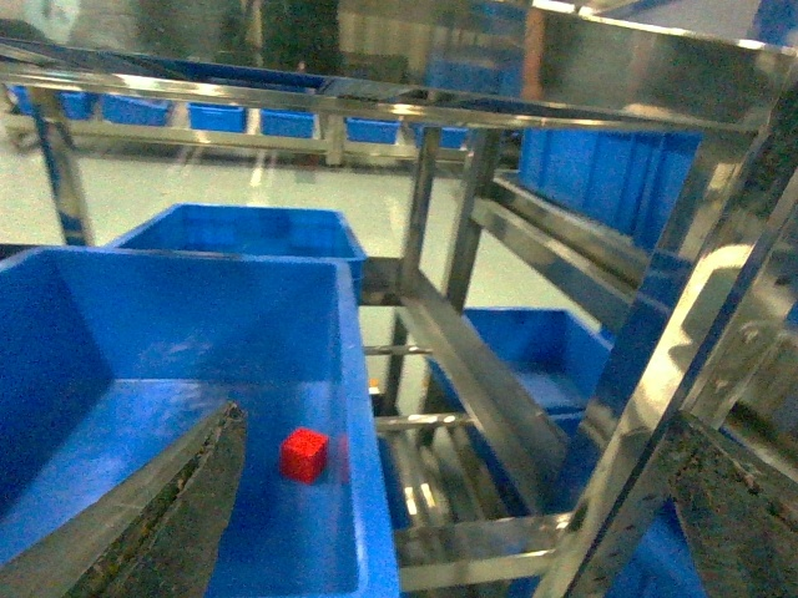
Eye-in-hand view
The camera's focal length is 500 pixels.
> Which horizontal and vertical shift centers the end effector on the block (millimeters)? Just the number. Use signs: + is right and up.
-113, -285
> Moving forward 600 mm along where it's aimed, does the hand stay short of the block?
no
